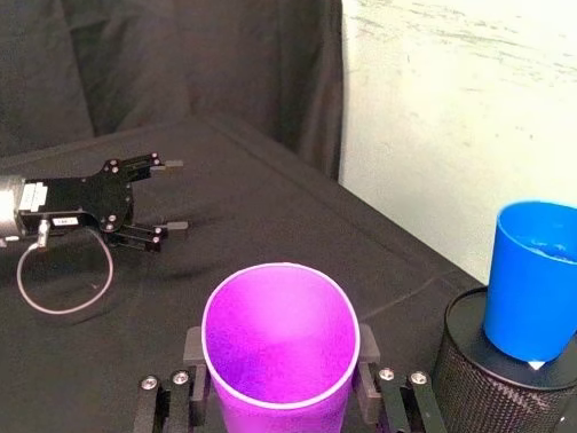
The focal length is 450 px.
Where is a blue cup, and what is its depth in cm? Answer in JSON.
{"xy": [546, 278], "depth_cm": 23.0}
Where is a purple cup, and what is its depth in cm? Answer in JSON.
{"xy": [279, 354], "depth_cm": 17.8}
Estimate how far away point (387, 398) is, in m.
0.133
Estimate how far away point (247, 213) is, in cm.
59.2
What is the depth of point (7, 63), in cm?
71.0
